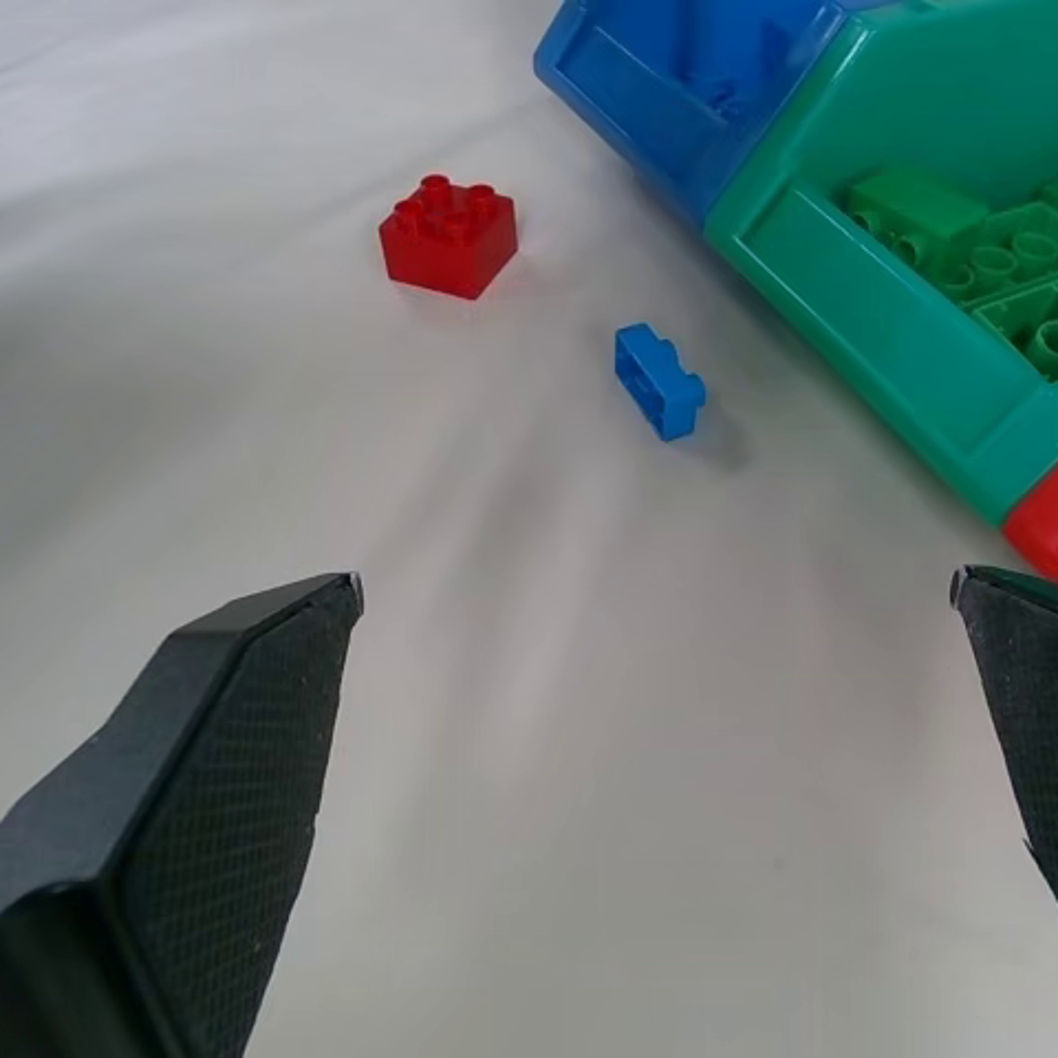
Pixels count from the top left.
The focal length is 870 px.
From the viewpoint of the camera, is the blue block near (x=668, y=395) to the right or left of the red block near (x=448, y=236)? right
Image-space vertical direction of the blue block near (x=668, y=395) relative to the red block near (x=448, y=236): up or down? down
is the red block near (x=448, y=236) too wide for a gripper opening of 3cm? Reply YES or NO. YES
